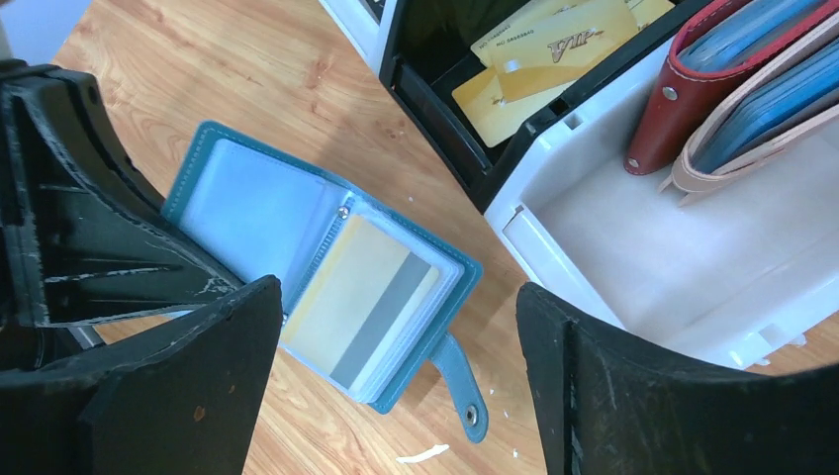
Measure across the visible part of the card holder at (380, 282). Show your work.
Physical size ~ 16.4 cm
Opposite edges: (176, 181), (467, 363)
Size in pixels = sqrt((467 - 176)**2 + (363 - 181)**2) = 343 px
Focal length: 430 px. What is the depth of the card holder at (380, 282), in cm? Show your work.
Depth = focal length * physical size / size in pixels = 430 * 16.4 / 343 = 20.6 cm
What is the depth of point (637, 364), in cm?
7.4
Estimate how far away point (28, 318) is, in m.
0.174
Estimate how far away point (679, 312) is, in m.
0.229
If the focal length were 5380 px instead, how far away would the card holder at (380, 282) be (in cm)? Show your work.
Depth = focal length * physical size / size in pixels = 5380 * 16.4 / 343 = 257.2 cm
